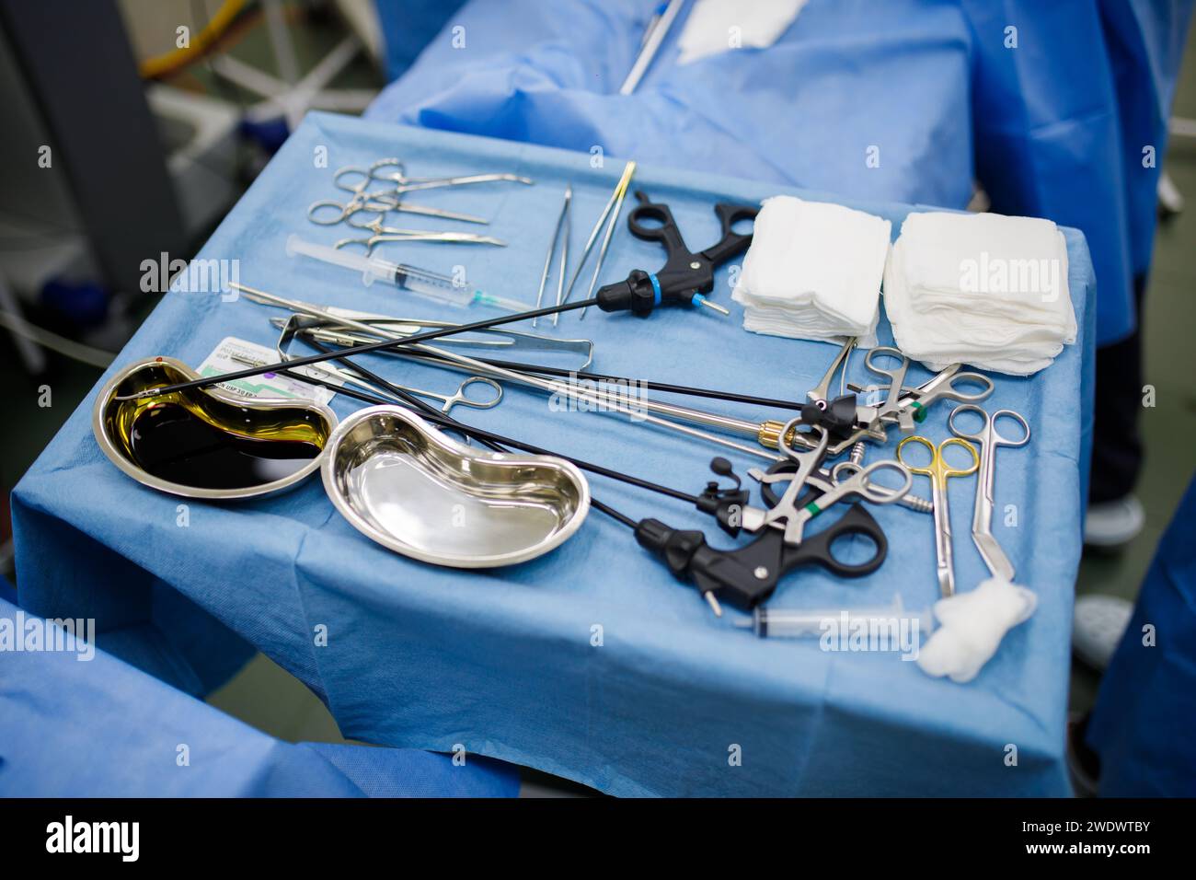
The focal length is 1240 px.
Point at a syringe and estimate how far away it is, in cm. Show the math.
Location: (402, 275)
Opposite edges: (287, 242), (524, 309)
Size in pixels = sqrt((524 - 287)^2 + (309 - 242)^2) = 246 px
True size: about 18.5 cm
Depth = focal length * true size / size in pixels = 1240 * 18.5 / 246 = 93.3 cm
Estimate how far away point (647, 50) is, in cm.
116.1
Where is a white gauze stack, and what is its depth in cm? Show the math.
Location: (981, 291)
Opposite edges: (885, 272), (1075, 310)
Size in pixels = sqrt((1075 - 885)^2 + (310 - 272)^2) = 194 px
True size: about 13.3 cm
Depth = focal length * true size / size in pixels = 1240 * 13.3 / 194 = 85.0 cm
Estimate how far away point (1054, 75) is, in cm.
110.4
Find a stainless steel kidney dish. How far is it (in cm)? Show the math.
Location: (447, 492)
Opposite edges: (323, 464), (579, 526)
Size in pixels = sqrt((579 - 323)^2 + (526 - 464)^2) = 263 px
True size: about 17.0 cm
Depth = focal length * true size / size in pixels = 1240 * 17.0 / 263 = 80.2 cm
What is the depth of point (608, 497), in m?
0.804
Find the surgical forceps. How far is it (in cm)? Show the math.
Location: (381, 391)
Opposite edges: (278, 343), (498, 403)
Size in pixels = sqrt((498 - 278)^2 + (403 - 343)^2) = 228 px
True size: about 15.9 cm
Depth = focal length * true size / size in pixels = 1240 * 15.9 / 228 = 86.5 cm
